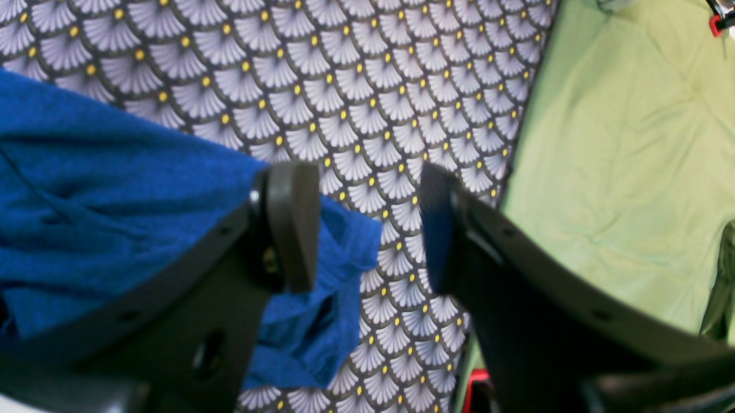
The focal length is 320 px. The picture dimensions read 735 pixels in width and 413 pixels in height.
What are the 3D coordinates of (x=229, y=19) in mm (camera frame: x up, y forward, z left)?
(127, 211, 94)

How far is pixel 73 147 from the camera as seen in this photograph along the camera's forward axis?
0.178 m

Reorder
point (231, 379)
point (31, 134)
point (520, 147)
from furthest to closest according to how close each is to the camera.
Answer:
point (520, 147) → point (31, 134) → point (231, 379)

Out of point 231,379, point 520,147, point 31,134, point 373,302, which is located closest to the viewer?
point 231,379

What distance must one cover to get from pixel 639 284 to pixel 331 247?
0.393 m

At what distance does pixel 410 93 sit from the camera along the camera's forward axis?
0.261m

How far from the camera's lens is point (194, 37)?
0.668 ft

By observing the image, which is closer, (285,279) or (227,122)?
(285,279)

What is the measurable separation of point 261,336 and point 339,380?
73 mm

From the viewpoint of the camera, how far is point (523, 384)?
6.8cm

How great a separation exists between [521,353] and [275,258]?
0.067m

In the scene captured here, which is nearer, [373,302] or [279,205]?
[279,205]

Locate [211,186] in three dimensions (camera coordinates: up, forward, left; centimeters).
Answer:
(1.3, 20.1, 10.2)

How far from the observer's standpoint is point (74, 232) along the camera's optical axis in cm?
17.2

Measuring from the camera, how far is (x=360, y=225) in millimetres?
220

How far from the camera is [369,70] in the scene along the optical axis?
9.75 inches

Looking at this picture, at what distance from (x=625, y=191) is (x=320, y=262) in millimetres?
364

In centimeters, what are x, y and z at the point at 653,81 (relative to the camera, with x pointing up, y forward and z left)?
(15.6, 38.2, -34.9)

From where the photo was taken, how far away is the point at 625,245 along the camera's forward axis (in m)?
0.361

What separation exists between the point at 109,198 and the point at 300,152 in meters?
0.118

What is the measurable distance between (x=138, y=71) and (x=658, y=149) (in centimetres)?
53.8

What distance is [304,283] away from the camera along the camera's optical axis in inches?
3.86
